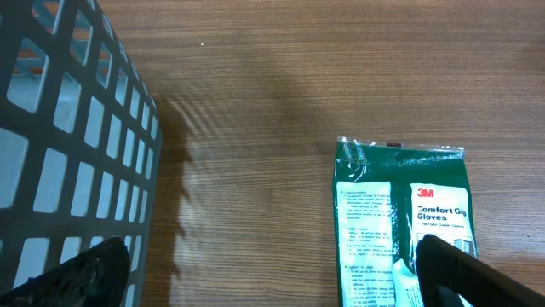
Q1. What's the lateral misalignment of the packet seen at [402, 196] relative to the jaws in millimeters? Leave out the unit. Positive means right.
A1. 125

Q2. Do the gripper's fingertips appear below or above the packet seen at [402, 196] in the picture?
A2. Below.

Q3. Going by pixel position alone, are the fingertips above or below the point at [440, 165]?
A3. Below.

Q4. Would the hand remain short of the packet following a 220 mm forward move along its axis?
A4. No.

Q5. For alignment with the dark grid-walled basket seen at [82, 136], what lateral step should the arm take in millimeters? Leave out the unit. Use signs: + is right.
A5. -98

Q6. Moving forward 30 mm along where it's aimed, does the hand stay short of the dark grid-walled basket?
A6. Yes.

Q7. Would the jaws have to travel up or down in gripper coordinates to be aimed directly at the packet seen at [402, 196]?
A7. down

